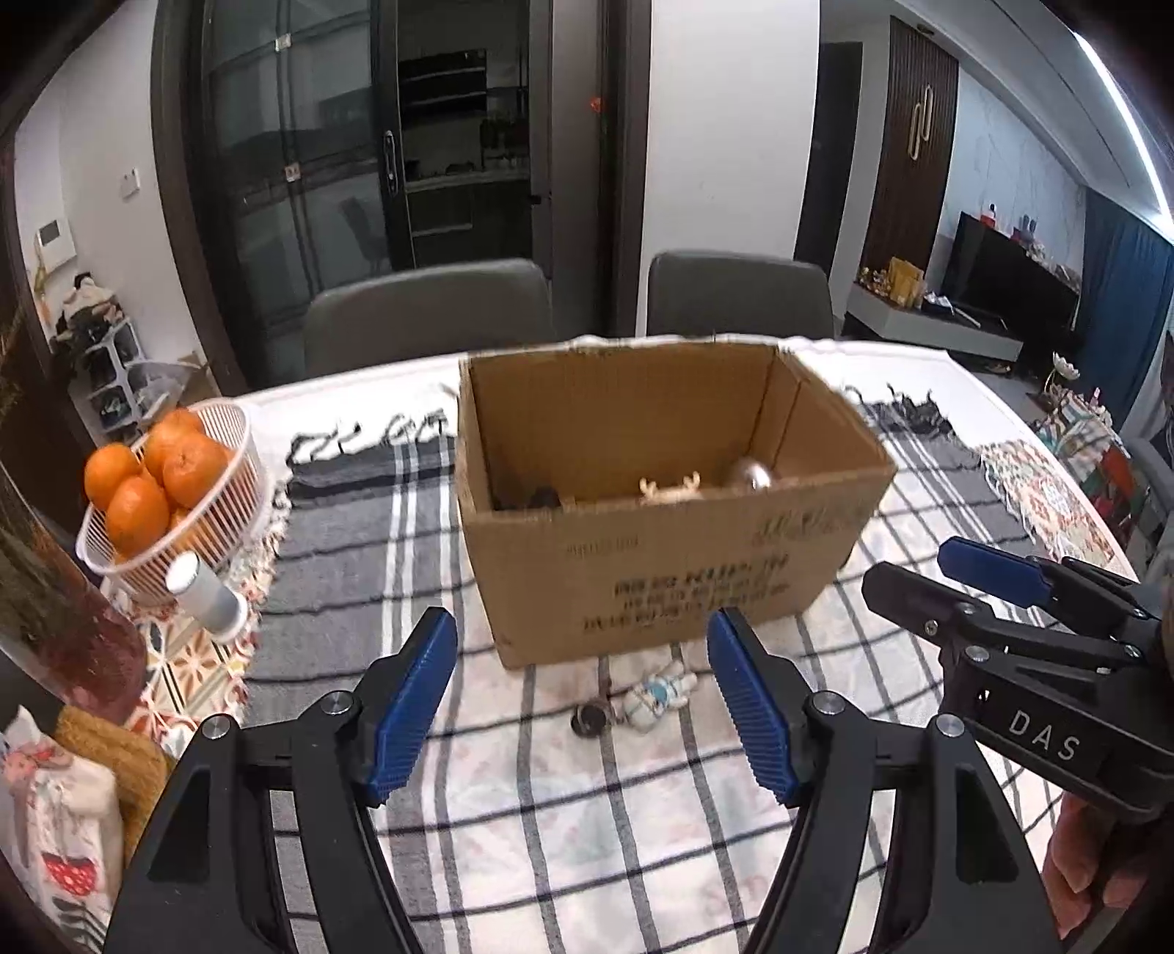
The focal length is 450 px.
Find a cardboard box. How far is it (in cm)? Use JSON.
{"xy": [660, 579], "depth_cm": 22.7}
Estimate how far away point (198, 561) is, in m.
0.253
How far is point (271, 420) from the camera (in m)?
0.495
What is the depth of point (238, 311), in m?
1.193
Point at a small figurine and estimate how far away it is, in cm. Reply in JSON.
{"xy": [660, 695], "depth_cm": 25.2}
